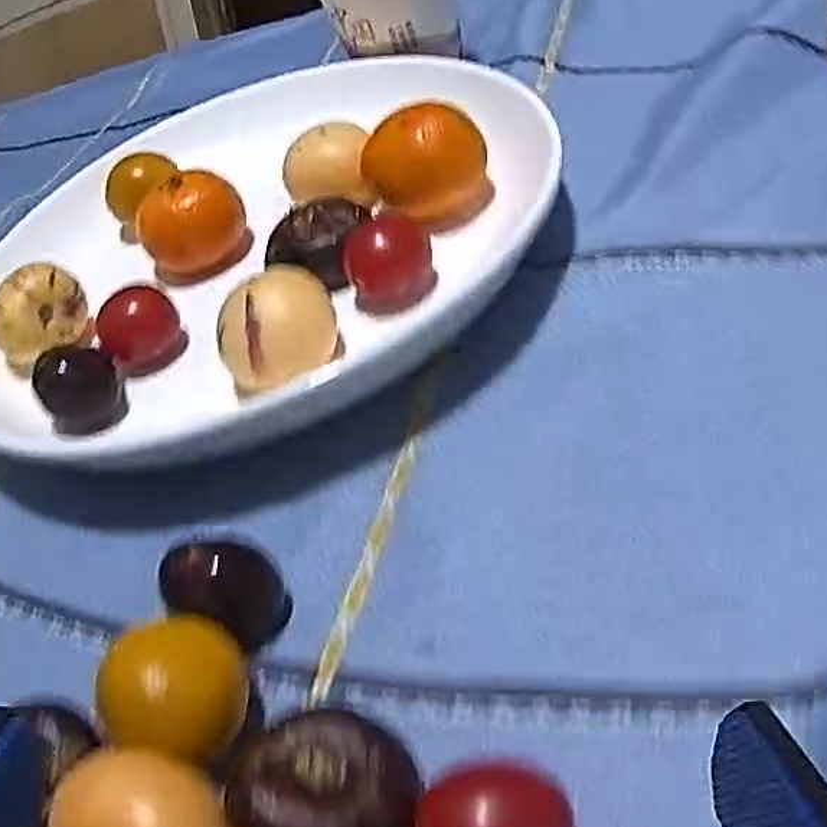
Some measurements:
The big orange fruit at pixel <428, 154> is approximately 4.4cm in width.
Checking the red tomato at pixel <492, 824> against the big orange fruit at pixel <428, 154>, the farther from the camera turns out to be the big orange fruit.
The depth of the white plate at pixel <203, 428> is 24.1cm.
